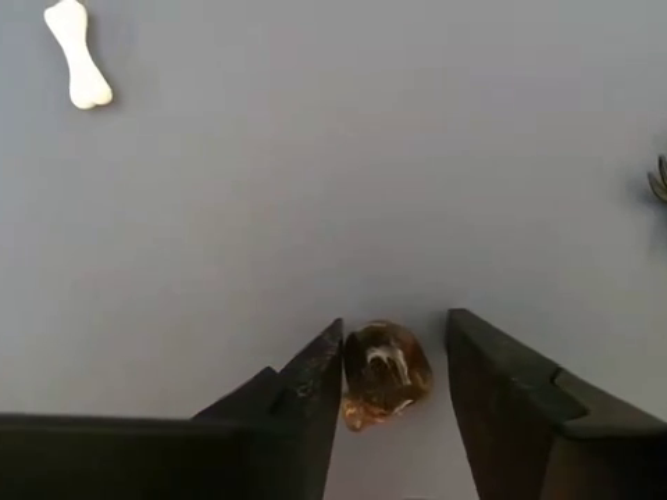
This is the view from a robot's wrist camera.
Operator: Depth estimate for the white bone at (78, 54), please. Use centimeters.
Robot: 10.7 cm.
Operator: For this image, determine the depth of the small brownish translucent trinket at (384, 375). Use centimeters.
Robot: 9.6 cm.
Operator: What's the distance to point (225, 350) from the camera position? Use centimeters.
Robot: 11.3 cm.
